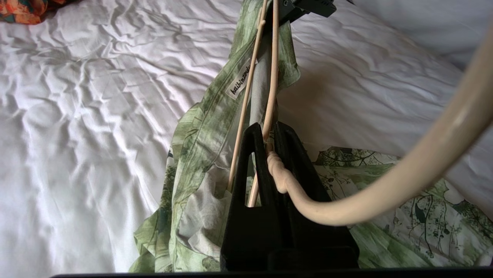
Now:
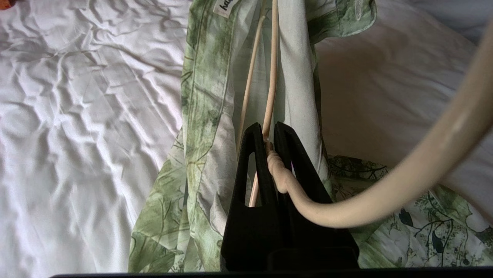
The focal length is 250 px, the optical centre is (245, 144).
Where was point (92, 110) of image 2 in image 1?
[110, 105]
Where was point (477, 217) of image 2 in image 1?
[453, 192]
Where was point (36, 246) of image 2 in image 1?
[54, 216]
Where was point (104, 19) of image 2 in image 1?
[123, 33]
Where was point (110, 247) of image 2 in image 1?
[123, 218]
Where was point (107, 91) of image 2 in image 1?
[124, 89]
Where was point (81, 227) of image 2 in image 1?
[97, 201]
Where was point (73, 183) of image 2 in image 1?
[91, 164]
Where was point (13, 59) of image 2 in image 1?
[41, 62]
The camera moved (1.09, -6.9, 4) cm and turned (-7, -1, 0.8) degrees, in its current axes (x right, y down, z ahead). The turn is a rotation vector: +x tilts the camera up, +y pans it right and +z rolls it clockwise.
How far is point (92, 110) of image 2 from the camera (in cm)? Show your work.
Same point in image 1: (110, 105)
Lens distortion: small
With the camera's turn undone = (110, 105) rotated by (7, 1, -0.8) degrees = (111, 75)
Shift in y = 75 - 110 = -35 px
Pixels from centre = 75 - 144 = -69 px
Depth = (focal length * move down - pixels from centre * move ahead) / shift = (250 * (-6.9) - (-69) * 4) / (-35) = (-1725 - (-276)) / (-35) = -1449 / (-35) = 41.4 cm
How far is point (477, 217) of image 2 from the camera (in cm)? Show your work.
Same point in image 1: (453, 192)
Lens distortion: small
With the camera's turn undone = (453, 192) rotated by (7, 1, -0.8) degrees = (458, 158)
Shift in y = 158 - 217 = -59 px
Pixels from centre = 158 - 144 = 14 px
Depth = (focal length * move down - pixels from centre * move ahead) / shift = (250 * (-6.9) - 14 * 4) / (-59) = (-1725 - 56) / (-59) = -1781 / (-59) = 30.2 cm
